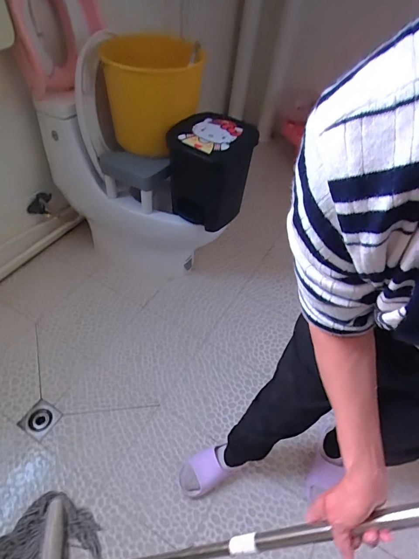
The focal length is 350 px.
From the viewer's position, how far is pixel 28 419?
1171 mm

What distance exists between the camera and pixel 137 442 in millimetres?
1146

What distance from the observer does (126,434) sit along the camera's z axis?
45.73 inches

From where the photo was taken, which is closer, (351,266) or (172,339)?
(351,266)

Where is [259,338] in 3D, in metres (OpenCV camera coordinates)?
(0.211, 0.252, 1.473)

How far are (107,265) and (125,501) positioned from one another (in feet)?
2.932

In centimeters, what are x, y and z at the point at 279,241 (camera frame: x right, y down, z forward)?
(38.6, -21.2, 191.7)

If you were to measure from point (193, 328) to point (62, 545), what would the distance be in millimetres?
809

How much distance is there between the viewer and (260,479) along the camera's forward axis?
1.108m

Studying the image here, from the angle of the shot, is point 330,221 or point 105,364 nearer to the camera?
point 330,221

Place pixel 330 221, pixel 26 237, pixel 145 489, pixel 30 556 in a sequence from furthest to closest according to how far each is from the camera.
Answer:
1. pixel 26 237
2. pixel 145 489
3. pixel 30 556
4. pixel 330 221

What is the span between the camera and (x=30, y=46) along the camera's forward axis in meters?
1.109

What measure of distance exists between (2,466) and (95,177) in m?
1.021

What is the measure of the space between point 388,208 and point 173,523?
1124 millimetres

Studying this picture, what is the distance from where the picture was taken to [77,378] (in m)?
1.280

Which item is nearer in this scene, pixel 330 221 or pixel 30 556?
pixel 330 221

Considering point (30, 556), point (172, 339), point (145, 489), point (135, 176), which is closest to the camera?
point (30, 556)

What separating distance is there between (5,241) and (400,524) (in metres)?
1.616

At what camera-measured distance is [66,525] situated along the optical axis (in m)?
0.964

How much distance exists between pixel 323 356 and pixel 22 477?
1.100 metres

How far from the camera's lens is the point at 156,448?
3.728 ft

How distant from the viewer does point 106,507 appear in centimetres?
101.6

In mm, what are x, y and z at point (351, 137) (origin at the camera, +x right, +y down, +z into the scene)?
(81, -81, 197)
